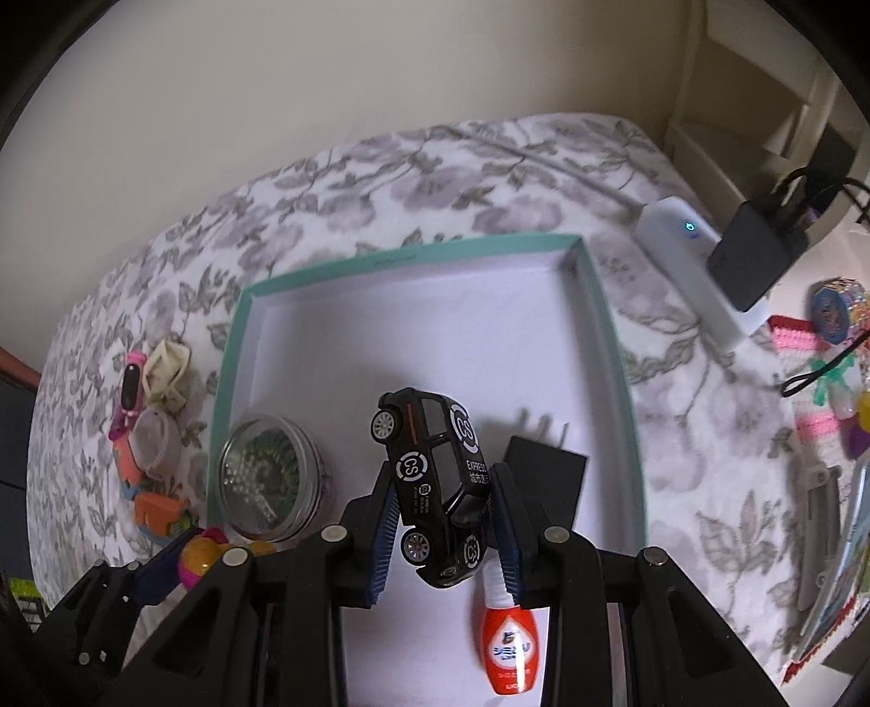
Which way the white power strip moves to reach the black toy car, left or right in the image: left.
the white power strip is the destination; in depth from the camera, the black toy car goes farther
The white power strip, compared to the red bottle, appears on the right side in the image.
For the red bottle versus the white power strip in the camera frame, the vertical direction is down.
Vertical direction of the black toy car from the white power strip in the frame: down
